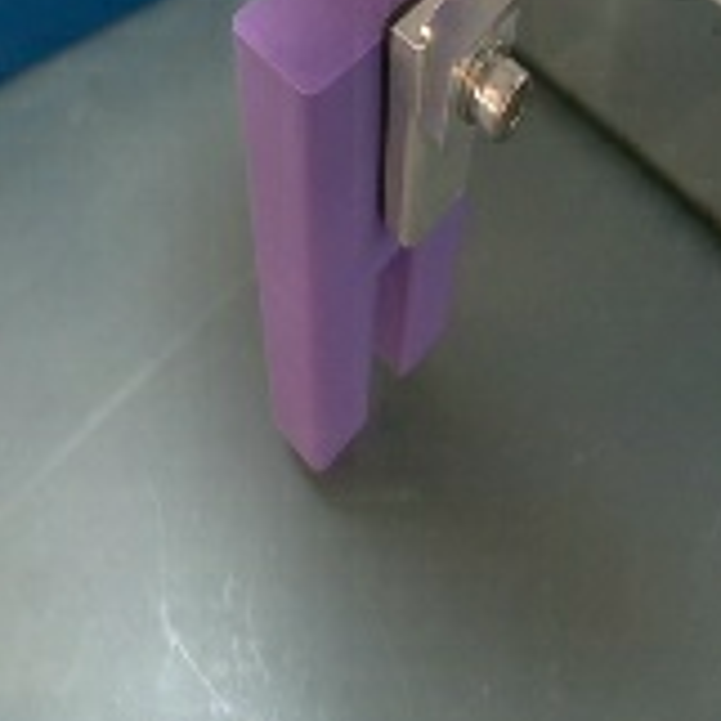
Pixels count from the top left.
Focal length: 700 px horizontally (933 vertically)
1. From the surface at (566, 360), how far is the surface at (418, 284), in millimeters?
69
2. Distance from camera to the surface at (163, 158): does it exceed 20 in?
No
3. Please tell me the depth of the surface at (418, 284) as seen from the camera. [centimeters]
18.0
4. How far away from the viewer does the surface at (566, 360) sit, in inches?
8.8
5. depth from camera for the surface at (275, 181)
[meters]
0.134
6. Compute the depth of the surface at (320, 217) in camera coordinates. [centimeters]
13.5
